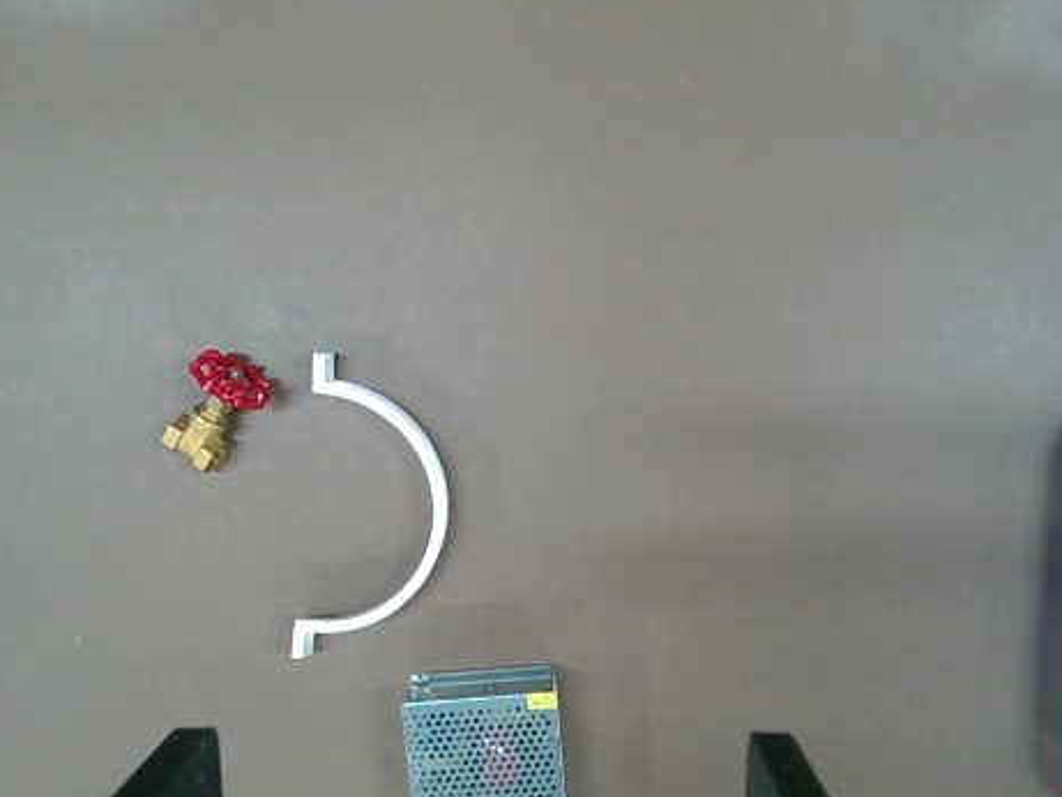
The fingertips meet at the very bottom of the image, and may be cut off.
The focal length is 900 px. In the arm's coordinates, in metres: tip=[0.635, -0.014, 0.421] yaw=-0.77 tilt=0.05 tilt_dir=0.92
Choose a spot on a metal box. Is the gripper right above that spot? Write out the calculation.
Metal box: at (484, 770)
Where the gripper would land: (529, 515)
Gap right in the picture ≈ -0.031 m
Gap up in the picture ≈ -0.160 m
Picture right, in the arm's axes = (cos(yaw), sin(yaw)) = (cos(-0.77), sin(-0.77)) = (0.718, -0.696)
Picture up, in the arm's axes = (-sin(yaw), cos(yaw)) = (0.696, 0.718)
Move = gap right · picture right + gap up · picture up = -0.031 · (0.718, -0.696) + (-0.160) · (0.696, 0.718) = (-0.134, -0.093) m
New position = tip + move = (0.635, -0.014) + (-0.134, -0.093) = (0.501, -0.107) m
Distance to move = √((-0.134)² + (-0.093)²) = 0.163 m
Lined up (within 0.02 m)? 0.163 ≥ 0.02, so no
